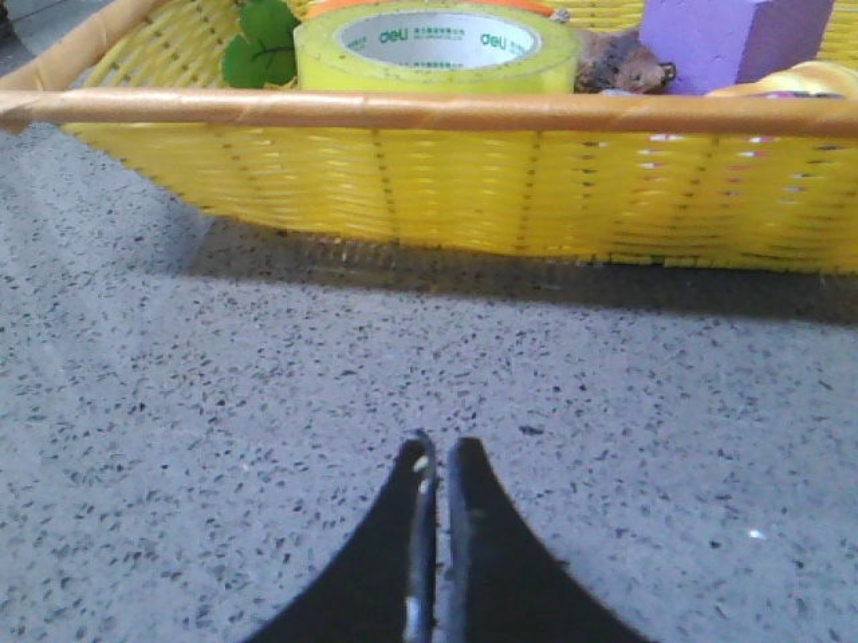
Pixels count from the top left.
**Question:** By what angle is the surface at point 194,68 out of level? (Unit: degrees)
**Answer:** 62

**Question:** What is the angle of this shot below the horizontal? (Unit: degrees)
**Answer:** 40

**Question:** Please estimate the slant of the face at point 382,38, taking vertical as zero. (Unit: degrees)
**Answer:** 13

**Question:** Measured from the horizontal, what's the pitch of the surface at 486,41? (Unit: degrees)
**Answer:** 73

